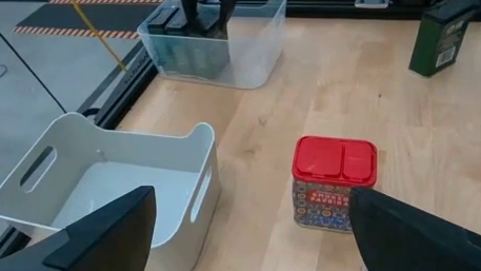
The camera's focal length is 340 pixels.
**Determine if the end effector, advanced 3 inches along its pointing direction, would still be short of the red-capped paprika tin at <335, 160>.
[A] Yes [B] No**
[A] Yes

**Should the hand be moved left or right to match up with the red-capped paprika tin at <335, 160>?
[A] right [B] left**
[A] right

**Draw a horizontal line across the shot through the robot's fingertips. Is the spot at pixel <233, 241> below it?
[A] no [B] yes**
[B] yes

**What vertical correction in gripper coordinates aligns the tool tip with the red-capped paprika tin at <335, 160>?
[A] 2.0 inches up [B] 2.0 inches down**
[B] 2.0 inches down

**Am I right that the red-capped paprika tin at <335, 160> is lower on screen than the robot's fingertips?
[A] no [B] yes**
[A] no

